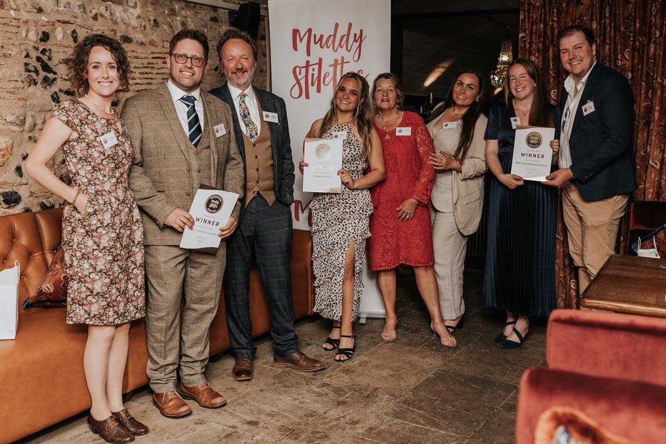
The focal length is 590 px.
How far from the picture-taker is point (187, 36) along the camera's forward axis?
2.96 metres

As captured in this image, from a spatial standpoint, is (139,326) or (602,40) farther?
(602,40)

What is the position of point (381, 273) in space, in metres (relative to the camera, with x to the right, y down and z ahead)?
(0.34, 0.36, 4.14)

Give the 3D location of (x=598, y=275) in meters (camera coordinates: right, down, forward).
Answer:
(1.02, 0.21, 2.28)

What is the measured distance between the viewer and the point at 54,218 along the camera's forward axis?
11.0ft

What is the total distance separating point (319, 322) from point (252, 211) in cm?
143

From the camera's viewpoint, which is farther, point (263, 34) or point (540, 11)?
point (263, 34)

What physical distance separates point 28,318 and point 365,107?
2289mm

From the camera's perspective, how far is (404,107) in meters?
4.84

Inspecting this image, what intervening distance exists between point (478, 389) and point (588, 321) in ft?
6.43

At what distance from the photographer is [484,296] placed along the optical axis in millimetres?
4148

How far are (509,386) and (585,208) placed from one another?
1.20 meters

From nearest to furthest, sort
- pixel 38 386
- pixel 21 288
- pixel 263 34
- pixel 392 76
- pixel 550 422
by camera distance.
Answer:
pixel 550 422
pixel 38 386
pixel 21 288
pixel 392 76
pixel 263 34

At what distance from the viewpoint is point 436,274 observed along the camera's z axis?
13.8 ft

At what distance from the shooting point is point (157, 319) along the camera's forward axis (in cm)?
298

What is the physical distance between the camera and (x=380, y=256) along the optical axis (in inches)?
160

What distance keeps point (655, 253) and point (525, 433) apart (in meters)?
2.19

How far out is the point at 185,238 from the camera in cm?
293

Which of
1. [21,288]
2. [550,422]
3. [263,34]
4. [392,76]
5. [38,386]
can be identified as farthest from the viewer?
[263,34]

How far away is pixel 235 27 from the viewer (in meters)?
4.88

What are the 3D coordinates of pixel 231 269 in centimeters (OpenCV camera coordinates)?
(-59, 28, 344)

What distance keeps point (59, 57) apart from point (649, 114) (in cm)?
380

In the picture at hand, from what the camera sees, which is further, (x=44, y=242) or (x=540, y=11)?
(x=540, y=11)
